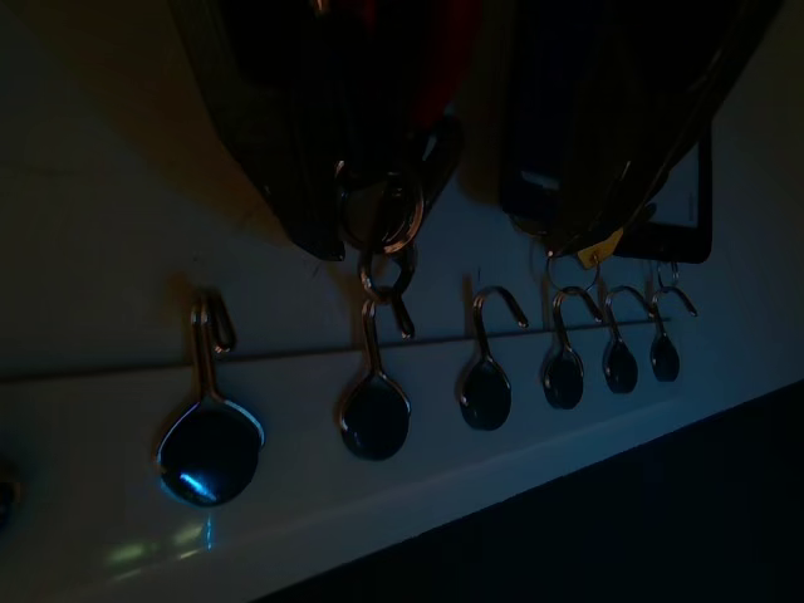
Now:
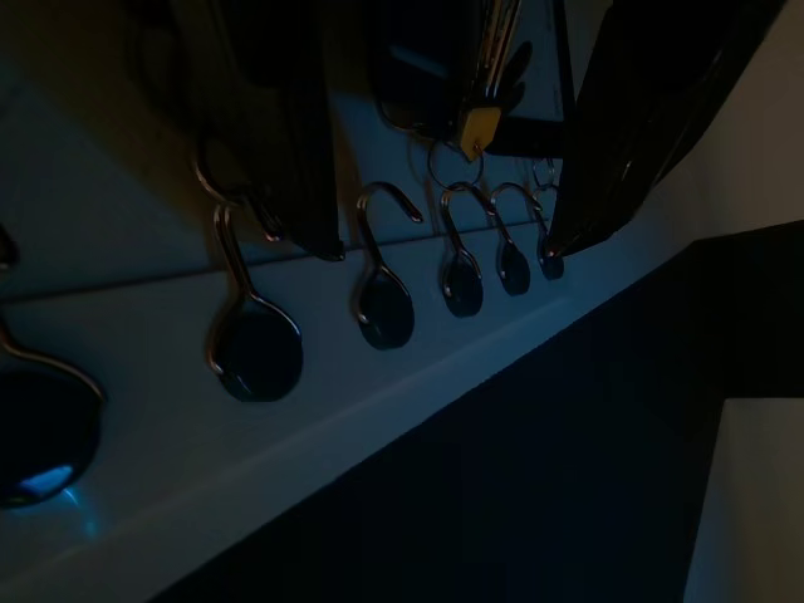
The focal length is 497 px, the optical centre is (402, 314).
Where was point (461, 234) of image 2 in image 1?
[570, 331]
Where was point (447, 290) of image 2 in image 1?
[547, 383]
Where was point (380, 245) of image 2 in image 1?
[489, 337]
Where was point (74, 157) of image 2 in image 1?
[275, 261]
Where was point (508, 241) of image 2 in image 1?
[618, 340]
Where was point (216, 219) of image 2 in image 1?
[364, 311]
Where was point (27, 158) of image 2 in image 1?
[247, 262]
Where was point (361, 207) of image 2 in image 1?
[477, 305]
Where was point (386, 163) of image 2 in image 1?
[508, 266]
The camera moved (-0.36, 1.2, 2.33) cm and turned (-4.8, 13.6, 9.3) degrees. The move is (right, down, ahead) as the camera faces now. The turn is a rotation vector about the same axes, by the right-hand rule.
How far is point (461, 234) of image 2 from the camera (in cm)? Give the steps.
Match in image 1: (570, 331)
Lens distortion: small
With the camera's turn undone = (570, 331) rotated by (4.8, -13.6, -9.3) degrees = (444, 273)
Disparity in y = 273 − 234 = 39 px
Pixels from centre = 273 − 314 = -41 px
Depth = (focal length × move down − pixels from centre × move ahead) / disparity = (497 × 1.2 − (-41) × 2.33) / 39 = (596.4 − (-95.53)) / 39 = 691.93 / 39 = 17.7 cm
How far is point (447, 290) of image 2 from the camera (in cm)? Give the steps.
Match in image 1: (547, 383)
Lens distortion: small
With the camera's turn undone = (547, 383) rotated by (4.8, -13.6, -9.3) degrees = (430, 325)
Disparity in y = 325 − 290 = 35 px
Pixels from centre = 325 − 314 = 11 px
Depth = (focal length × move down − pixels from centre × move ahead) / disparity = (497 × 1.2 − 11 × 2.33) / 35 = (596.4 − 25.63) / 35 = 570.77 / 35 = 16.3 cm
